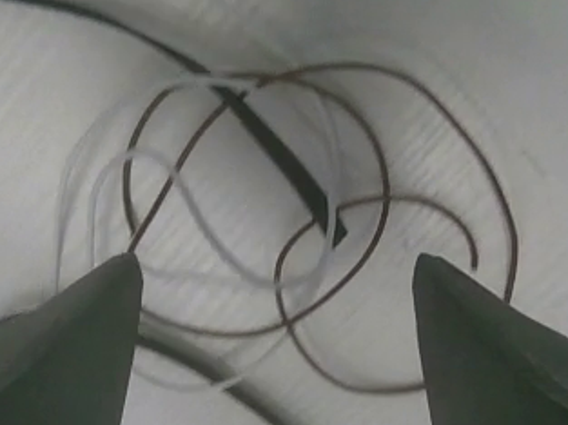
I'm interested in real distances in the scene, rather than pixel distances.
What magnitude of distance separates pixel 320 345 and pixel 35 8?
0.431 feet

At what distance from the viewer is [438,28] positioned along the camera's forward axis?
199 millimetres

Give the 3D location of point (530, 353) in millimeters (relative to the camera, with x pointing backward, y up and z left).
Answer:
(-97, -19, -34)

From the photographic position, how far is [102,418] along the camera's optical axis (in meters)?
0.123

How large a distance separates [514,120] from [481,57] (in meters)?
0.021

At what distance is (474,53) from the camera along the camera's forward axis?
0.202 m

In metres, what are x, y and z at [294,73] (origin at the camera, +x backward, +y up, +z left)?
(-0.201, 0.040, -0.003)

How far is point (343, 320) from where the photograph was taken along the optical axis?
224mm

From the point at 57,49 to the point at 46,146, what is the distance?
28 mm

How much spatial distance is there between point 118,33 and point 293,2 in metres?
0.049

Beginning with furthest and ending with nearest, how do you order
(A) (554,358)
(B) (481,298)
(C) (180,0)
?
(C) (180,0), (B) (481,298), (A) (554,358)

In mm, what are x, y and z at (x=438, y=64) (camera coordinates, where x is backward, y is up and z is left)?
(-202, 43, -44)

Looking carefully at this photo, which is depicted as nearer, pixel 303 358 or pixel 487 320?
pixel 487 320

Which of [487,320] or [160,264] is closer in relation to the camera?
[487,320]

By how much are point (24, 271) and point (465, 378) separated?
0.497 ft

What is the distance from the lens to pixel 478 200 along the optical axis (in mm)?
214

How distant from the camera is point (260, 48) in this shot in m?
0.199

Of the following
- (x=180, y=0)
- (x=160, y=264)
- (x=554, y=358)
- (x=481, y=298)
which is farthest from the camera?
(x=160, y=264)

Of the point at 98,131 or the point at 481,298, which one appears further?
the point at 98,131

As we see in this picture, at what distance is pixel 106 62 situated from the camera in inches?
7.85

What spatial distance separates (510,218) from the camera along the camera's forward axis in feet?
0.706

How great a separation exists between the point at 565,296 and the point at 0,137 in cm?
17.9

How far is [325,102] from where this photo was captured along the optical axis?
20.4 cm
